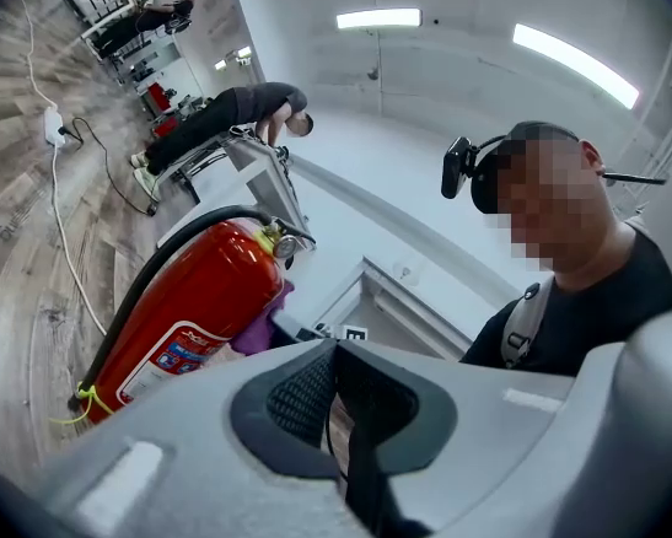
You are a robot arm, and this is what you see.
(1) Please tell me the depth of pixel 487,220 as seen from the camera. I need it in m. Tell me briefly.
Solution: It's roughly 1.35 meters from the lens.
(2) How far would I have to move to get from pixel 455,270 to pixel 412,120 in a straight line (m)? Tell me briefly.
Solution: It comes to 2.23 meters.
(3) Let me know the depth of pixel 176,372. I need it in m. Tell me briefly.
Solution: Estimated at 0.17 meters.
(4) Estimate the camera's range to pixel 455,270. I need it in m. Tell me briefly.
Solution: Estimated at 1.35 meters.
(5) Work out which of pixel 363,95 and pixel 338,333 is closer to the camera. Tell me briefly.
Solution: Pixel 338,333 is closest.
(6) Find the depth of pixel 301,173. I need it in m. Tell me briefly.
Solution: Close to 2.14 meters.
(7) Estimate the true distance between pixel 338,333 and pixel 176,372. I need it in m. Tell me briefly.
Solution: They're about 0.25 meters apart.
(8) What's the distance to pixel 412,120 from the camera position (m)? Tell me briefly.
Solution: Its depth is about 2.07 meters.
